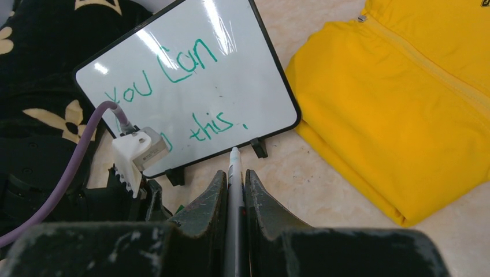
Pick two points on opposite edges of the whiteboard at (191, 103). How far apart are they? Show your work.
Real span ~ 21.1 cm
Opposite edges: (154, 16), (213, 156)
Span in the image = sqrt((213 - 154)**2 + (156 - 16)**2) = 152 px
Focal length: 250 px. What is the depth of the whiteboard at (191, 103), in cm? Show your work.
Distance from the camera = focal length * real span / span in the image = 250 * 21.1 / 152 = 34.7 cm
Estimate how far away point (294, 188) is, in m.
0.346
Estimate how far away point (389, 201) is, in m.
0.265
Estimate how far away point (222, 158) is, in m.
0.422
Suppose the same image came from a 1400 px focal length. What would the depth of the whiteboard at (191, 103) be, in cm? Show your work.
Distance from the camera = focal length * real span / span in the image = 1400 * 21.1 / 152 = 194.3 cm
